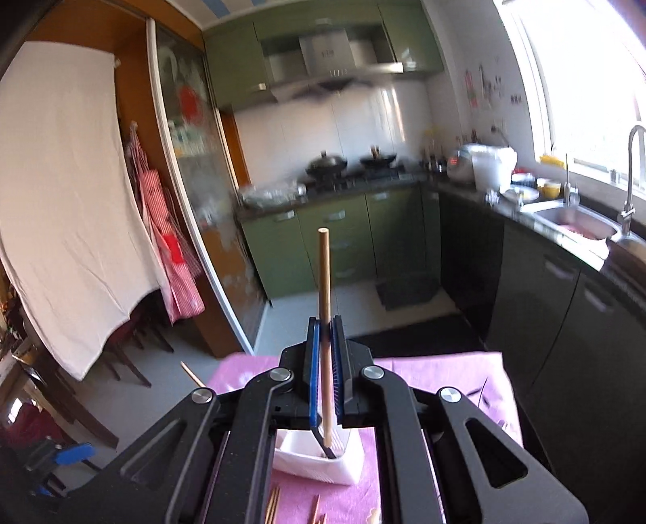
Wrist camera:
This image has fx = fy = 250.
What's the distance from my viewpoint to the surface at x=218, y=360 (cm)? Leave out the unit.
153.1
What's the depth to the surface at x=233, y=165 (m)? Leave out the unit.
1.739
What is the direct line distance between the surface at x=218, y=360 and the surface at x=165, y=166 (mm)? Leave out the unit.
1276
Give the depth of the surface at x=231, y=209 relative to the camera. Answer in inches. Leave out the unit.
64.1
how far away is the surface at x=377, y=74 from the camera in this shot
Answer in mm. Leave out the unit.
1358
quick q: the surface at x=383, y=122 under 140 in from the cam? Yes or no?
yes
